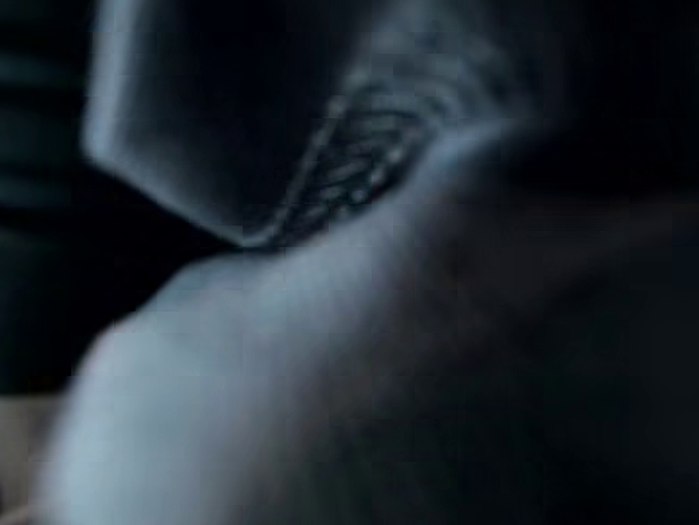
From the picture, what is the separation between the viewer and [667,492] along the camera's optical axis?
0.114 ft

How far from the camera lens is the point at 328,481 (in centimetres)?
3.8

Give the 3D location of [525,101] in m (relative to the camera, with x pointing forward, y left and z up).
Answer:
(0.043, -0.017, 0.016)

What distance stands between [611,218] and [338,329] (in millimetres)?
36

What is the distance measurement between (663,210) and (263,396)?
1.90 inches

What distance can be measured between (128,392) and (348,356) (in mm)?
23

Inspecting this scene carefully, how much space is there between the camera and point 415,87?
7.4cm

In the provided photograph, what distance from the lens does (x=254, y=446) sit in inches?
1.57

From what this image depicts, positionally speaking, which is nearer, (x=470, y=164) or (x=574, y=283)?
(x=574, y=283)

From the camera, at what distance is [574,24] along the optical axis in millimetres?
49

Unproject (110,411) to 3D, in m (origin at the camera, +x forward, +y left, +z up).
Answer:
(0.039, 0.022, -0.014)

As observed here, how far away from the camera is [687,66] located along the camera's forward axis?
73 mm

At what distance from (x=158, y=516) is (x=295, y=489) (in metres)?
0.013

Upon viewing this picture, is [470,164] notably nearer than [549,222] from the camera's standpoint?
No

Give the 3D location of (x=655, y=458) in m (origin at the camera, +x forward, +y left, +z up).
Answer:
(0.036, -0.027, -0.017)

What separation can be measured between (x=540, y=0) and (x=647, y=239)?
3.7 centimetres

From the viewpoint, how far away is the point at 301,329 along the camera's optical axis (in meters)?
0.033

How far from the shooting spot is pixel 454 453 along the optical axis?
0.039 meters

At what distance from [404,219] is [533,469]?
0.032 m

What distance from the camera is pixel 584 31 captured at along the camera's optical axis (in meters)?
0.046
